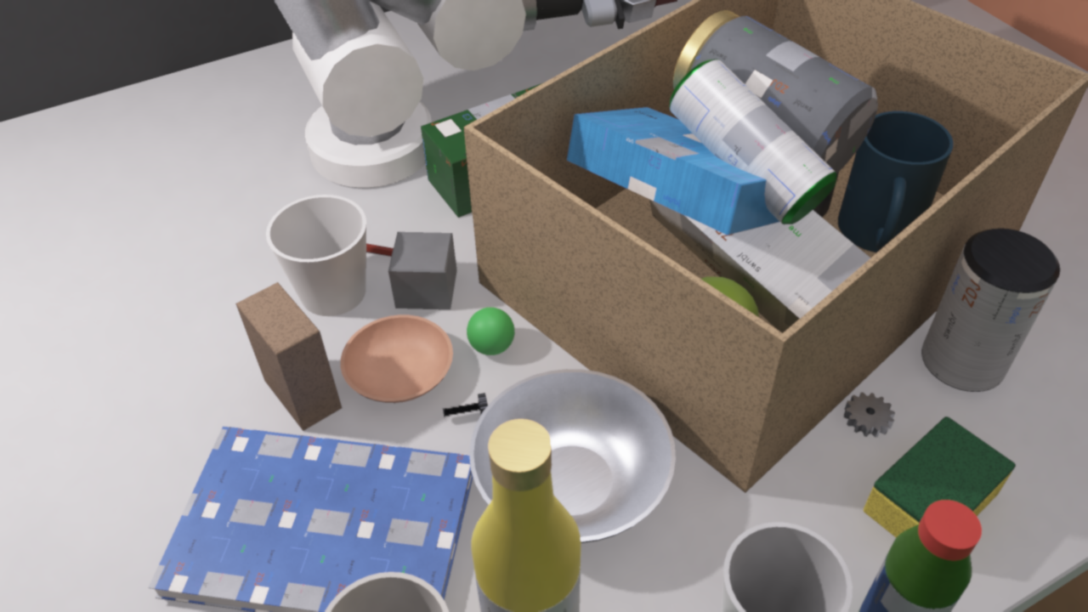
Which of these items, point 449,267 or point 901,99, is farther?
point 901,99

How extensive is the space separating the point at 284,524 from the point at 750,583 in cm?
32.1

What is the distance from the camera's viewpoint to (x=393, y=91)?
880 mm

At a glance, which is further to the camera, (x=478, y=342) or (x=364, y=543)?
(x=478, y=342)

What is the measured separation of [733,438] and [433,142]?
1.320 ft

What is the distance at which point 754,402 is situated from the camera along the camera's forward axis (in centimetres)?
62.7

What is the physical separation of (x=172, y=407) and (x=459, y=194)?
0.313 m

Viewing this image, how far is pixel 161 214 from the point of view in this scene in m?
0.918

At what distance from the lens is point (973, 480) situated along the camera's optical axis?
0.655 metres

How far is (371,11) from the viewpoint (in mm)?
858

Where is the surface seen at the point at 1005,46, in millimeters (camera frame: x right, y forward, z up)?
(384, 789, 216)

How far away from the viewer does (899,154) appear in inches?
33.97

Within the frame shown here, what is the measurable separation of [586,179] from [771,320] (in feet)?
0.702

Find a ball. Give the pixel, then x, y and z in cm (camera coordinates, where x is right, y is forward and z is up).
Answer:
(490, 331), at (-4.3, 76.1, -2.0)

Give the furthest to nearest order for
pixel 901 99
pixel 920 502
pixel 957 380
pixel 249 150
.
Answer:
1. pixel 249 150
2. pixel 901 99
3. pixel 957 380
4. pixel 920 502

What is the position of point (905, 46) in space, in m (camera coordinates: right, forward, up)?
(0.327, 0.859, 0.235)

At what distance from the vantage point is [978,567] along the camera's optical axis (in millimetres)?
653

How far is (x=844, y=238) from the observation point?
73.5 centimetres

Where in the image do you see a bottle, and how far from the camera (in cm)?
(525, 529), 47.8 cm
